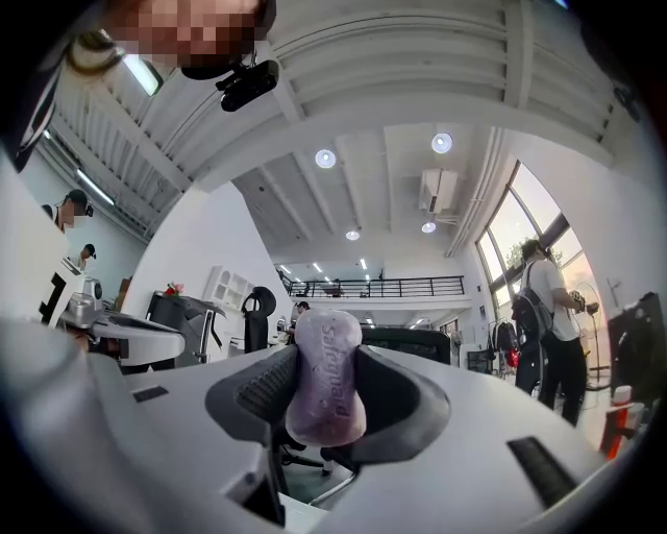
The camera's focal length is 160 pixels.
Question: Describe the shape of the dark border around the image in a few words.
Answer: Rounded, from a fisheye lens

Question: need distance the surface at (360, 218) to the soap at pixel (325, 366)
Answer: 20.2 feet.

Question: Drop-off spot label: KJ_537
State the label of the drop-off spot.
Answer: The drop-off spot is labelled KJ_537.

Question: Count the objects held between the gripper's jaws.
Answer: One object

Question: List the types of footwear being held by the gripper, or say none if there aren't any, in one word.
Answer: None

